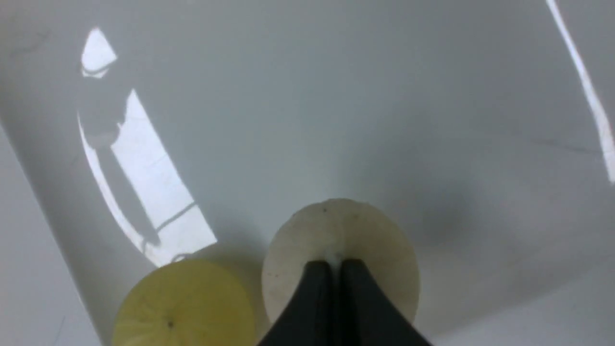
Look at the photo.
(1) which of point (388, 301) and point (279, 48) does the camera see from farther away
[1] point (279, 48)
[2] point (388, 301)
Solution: 1
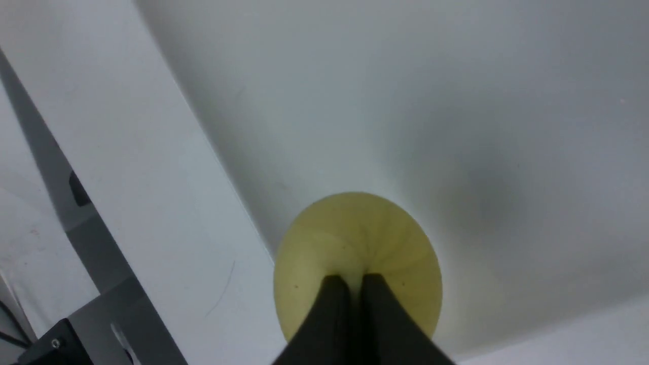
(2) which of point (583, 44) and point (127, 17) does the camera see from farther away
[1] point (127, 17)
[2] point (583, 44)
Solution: 1
